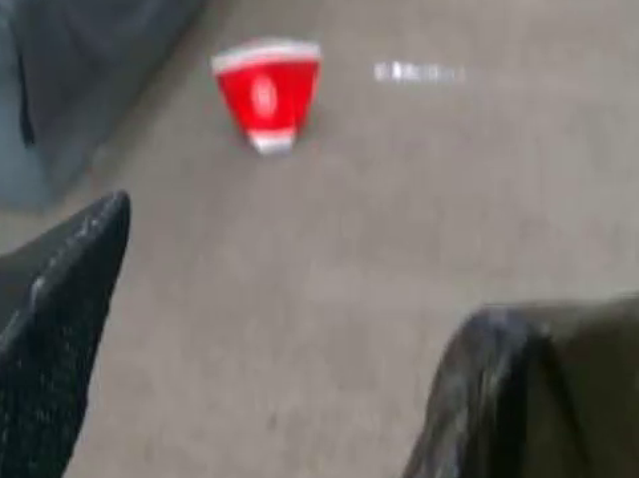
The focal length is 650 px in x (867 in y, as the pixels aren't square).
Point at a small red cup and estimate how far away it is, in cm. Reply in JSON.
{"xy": [269, 75], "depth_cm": 90.1}
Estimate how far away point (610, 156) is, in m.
0.877
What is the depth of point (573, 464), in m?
0.390
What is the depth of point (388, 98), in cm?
101.0
